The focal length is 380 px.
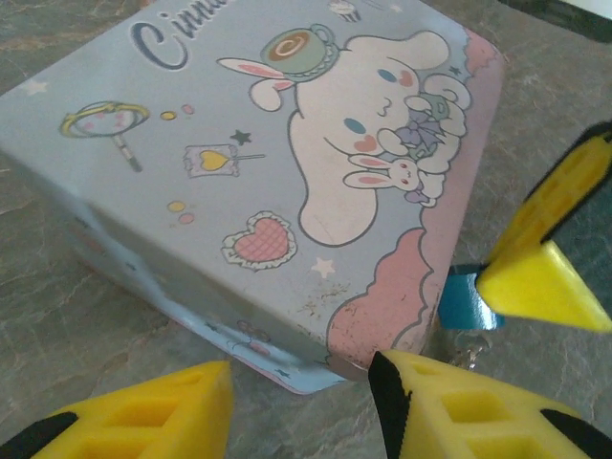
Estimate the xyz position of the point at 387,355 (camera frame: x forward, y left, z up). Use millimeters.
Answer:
(88, -20, -29)

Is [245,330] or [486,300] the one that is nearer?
[245,330]

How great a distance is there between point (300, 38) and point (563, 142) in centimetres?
25.6

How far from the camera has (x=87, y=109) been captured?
10.2cm

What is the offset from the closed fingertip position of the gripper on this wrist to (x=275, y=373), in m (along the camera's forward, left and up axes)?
(0.047, 0.011, -0.019)

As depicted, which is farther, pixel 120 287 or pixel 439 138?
pixel 120 287

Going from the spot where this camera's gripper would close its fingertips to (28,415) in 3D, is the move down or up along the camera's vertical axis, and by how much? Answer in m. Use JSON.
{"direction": "down", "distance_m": 0.028}

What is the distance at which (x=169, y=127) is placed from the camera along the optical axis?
4.19 inches

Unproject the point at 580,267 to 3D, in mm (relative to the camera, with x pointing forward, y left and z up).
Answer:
(111, -83, -11)

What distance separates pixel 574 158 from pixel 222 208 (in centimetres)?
12.6

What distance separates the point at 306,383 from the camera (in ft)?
0.434

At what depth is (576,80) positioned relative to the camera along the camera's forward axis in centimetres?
34.4

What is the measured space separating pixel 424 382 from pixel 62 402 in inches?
4.99

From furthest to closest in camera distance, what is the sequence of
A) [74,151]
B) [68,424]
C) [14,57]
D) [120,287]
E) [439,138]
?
[14,57]
[120,287]
[439,138]
[74,151]
[68,424]

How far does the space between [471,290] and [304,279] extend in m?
0.081

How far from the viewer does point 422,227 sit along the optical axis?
11.1 centimetres

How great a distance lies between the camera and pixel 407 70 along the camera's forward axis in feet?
0.459

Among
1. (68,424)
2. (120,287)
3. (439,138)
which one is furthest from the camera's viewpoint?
(120,287)

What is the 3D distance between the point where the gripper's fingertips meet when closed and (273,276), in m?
0.025

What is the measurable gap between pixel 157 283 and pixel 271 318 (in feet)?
0.155

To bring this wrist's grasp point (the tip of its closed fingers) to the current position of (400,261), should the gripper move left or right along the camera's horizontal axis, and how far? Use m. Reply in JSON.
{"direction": "right", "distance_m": 0.026}

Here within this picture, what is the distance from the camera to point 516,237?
13.8 cm

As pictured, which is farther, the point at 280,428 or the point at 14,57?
the point at 14,57

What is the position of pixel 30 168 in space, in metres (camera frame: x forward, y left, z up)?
(0.093, 0.067, 0.015)

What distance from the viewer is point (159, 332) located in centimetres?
15.1

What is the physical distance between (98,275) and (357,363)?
118mm

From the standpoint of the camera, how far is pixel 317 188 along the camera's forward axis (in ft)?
0.359
